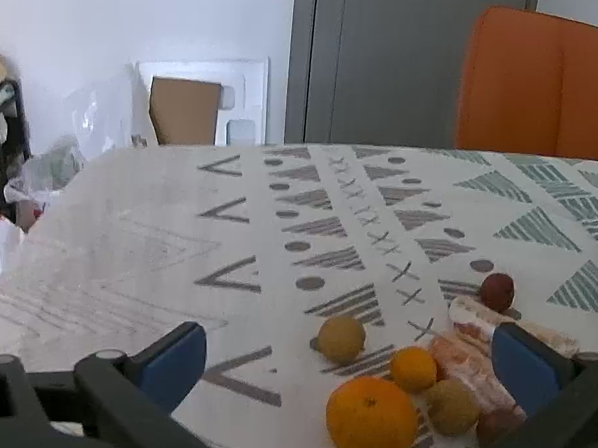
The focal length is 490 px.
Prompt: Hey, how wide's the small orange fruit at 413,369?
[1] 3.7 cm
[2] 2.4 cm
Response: [2] 2.4 cm

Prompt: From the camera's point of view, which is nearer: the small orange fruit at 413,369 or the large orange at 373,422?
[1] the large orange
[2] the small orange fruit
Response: [1] the large orange

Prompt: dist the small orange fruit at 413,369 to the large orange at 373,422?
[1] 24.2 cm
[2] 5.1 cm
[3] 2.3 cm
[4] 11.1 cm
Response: [2] 5.1 cm

